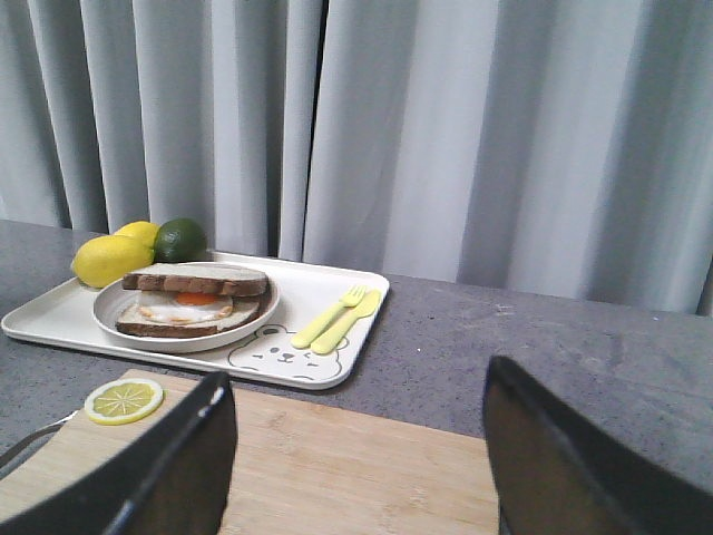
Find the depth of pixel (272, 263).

0.760 meters.

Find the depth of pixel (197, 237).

0.730 meters.

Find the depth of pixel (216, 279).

0.582 meters.

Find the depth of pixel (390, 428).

0.433 meters.

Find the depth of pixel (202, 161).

0.843 meters.

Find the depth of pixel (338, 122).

0.721 meters.

